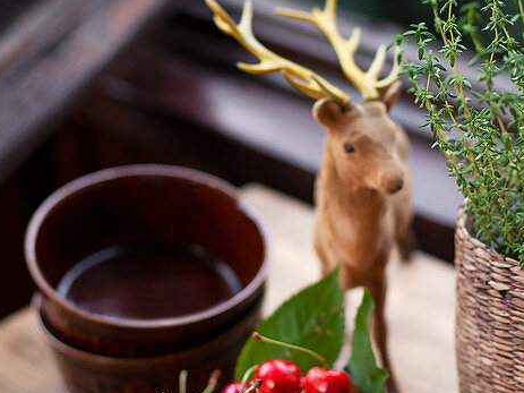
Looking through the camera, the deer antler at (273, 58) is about 29.3in away.
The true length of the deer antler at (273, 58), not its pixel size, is 3.1in.
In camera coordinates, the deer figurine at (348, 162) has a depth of 28.8in.
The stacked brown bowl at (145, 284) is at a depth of 33.9in.
